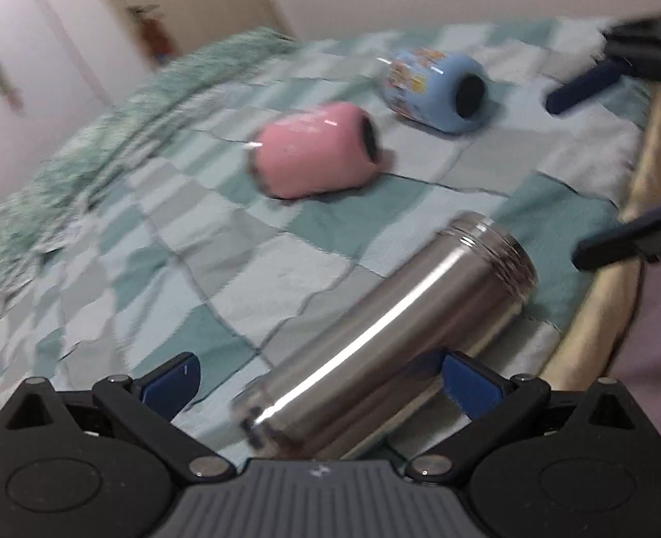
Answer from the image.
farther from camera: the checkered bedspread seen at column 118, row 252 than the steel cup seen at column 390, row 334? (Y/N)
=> Y
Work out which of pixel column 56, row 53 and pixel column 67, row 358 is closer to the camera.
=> Pixel column 67, row 358 is closer to the camera.
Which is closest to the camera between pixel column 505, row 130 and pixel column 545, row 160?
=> That would be pixel column 545, row 160.
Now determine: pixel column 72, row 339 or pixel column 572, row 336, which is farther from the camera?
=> Pixel column 72, row 339 is farther.
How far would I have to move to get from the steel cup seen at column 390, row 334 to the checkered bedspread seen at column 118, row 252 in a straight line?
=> roughly 19.1 in
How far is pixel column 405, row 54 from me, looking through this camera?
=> The depth is 13.3 in.
